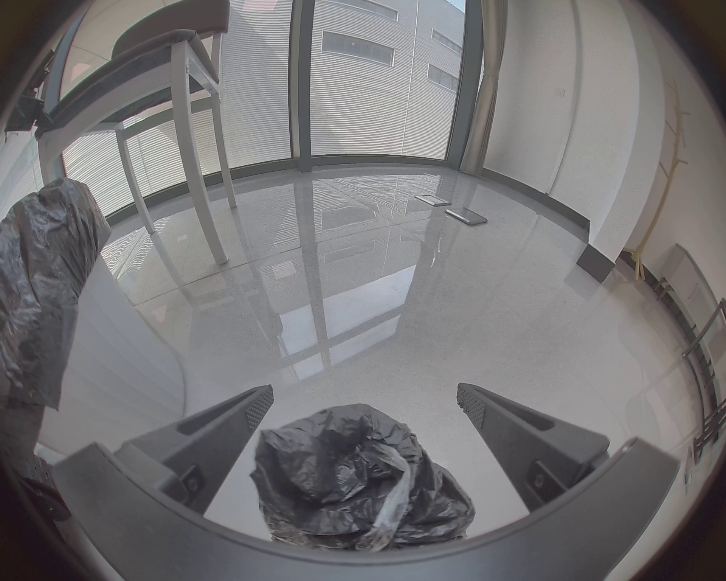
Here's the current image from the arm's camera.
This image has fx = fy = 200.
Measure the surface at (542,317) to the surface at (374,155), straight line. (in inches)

Approx. 55.2in

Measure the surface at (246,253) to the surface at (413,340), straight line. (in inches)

Approx. 15.0in

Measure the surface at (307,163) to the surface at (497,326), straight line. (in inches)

Approx. 45.6in

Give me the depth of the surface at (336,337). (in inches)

Approx. 10.0in

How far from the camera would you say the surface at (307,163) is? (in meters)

Approx. 0.959m

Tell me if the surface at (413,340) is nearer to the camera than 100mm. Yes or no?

No

